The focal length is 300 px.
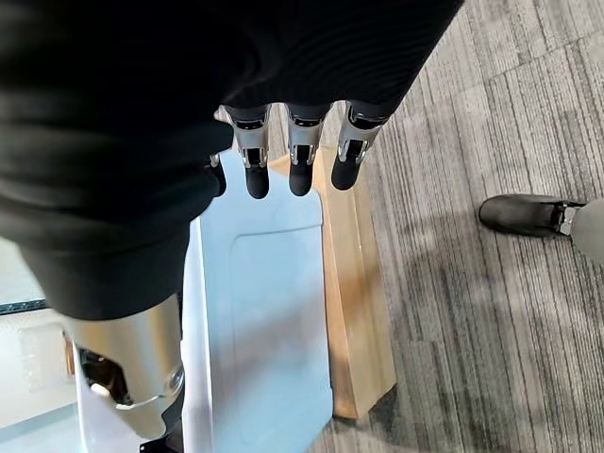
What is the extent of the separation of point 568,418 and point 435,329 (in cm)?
22.8

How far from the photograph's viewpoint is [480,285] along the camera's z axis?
0.524 m

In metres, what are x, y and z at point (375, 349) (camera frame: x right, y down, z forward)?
(0.164, 0.203, 0.554)

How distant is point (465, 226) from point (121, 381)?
1.929 feet

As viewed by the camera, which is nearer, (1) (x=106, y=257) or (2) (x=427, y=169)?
(1) (x=106, y=257)

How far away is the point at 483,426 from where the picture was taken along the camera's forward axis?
528mm

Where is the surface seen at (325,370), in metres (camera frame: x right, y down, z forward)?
(0.062, 0.211, 0.482)

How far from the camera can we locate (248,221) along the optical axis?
1.140ft

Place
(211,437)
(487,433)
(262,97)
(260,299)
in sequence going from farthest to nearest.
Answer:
(487,433) → (260,299) → (211,437) → (262,97)

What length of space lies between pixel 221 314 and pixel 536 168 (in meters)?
0.545

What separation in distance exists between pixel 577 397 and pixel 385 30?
0.652m

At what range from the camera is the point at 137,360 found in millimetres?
80

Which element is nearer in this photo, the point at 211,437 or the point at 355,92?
the point at 355,92

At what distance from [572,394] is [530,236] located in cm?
25.9

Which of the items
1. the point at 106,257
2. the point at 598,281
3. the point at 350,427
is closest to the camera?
the point at 106,257

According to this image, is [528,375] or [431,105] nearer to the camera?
[528,375]

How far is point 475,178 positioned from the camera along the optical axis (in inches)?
20.84

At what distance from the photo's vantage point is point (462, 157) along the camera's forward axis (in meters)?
0.540

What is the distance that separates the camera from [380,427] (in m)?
0.637

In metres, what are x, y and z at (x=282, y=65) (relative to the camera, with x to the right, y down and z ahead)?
(-0.001, -0.042, 0.071)

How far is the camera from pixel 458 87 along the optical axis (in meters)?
0.546

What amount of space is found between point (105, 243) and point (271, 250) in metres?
0.323

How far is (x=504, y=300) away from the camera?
19.93 inches
